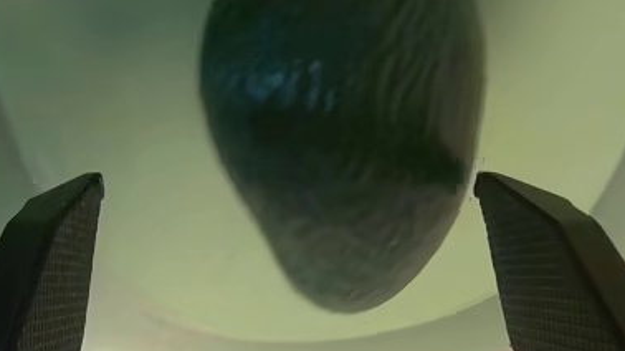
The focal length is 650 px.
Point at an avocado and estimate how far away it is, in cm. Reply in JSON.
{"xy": [346, 100], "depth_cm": 11.7}
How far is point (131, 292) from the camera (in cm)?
18.1
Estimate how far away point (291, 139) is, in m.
0.12
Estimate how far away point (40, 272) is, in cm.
9.1
